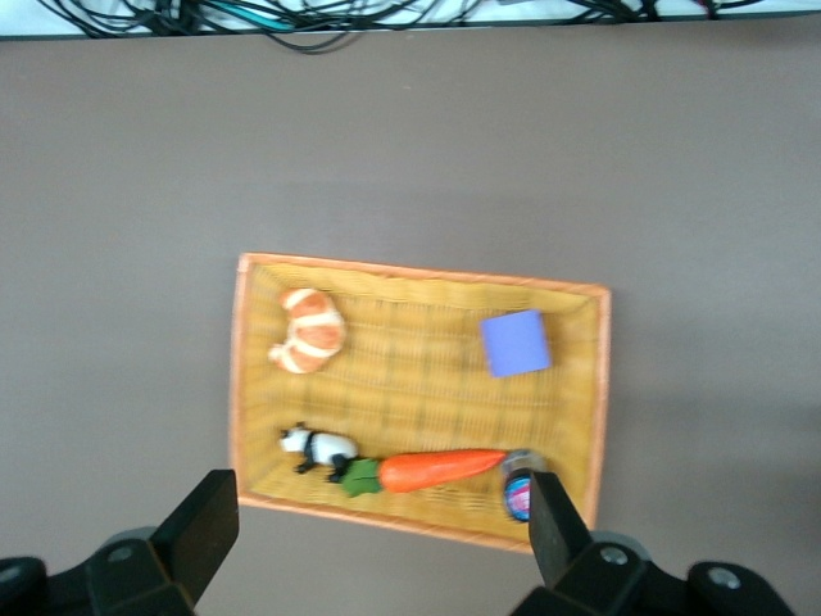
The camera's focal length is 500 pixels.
Is the basket at column 408, row 385 at a distance of less than 90 cm from the tips of the gripper fingers? (yes/no)
yes
